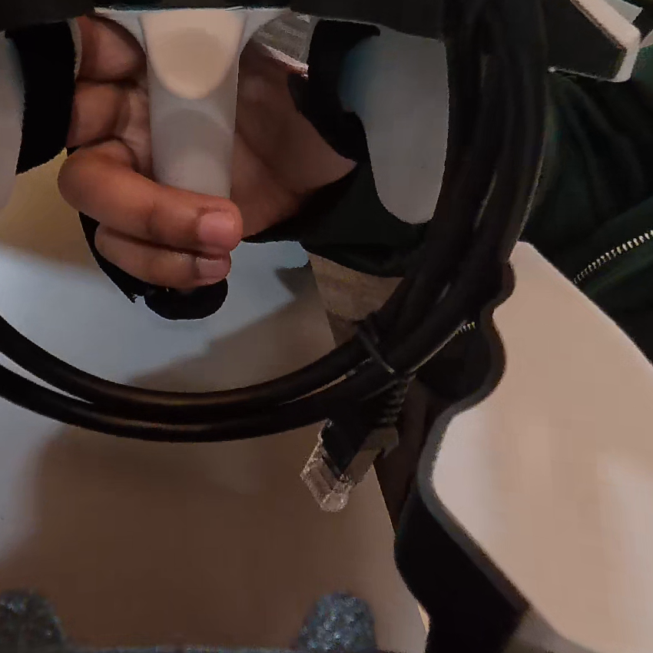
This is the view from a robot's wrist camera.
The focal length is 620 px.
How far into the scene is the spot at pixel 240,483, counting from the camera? 0.217 metres
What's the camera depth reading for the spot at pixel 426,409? 0.392 metres
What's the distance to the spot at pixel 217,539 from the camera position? 0.197 metres
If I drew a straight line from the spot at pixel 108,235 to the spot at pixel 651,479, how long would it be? 0.151 metres
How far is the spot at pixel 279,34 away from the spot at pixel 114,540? 0.167 metres
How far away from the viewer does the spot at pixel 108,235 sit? 0.182 metres
